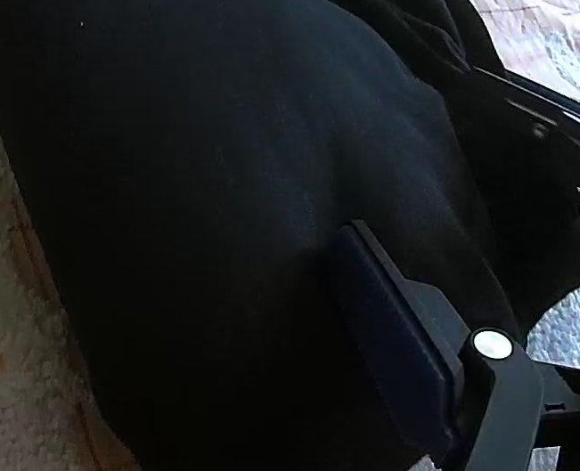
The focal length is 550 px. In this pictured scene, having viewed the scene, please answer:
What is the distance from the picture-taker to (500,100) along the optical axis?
18.7 centimetres

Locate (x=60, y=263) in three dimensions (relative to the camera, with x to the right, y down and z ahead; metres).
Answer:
(-0.053, 0.008, 0.122)

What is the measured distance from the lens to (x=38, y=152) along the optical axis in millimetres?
119

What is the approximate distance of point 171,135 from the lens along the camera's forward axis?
0.396ft

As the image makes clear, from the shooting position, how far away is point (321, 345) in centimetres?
12.1

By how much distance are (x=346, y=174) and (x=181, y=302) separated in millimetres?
53

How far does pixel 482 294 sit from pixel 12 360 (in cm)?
12.7

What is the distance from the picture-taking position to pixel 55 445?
130 mm

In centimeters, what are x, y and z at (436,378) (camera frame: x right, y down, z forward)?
(2.4, 2.3, 8.3)

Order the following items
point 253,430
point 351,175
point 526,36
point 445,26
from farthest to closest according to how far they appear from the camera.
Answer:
point 526,36, point 445,26, point 351,175, point 253,430

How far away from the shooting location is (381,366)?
3.99 inches

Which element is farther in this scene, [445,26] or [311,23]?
[445,26]

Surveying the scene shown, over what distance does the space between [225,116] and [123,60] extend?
28 millimetres

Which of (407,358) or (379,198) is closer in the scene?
(407,358)

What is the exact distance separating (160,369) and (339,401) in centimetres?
4.0

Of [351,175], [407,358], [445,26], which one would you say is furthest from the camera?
[445,26]

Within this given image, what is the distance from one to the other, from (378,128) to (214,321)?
0.236 feet

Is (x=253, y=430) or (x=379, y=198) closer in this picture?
(x=253, y=430)

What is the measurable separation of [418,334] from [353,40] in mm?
106

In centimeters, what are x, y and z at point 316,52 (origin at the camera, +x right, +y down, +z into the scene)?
(0.9, -5.1, 15.1)

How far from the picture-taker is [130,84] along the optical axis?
0.12 metres

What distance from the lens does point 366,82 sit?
0.519ft

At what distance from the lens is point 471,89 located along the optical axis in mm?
186
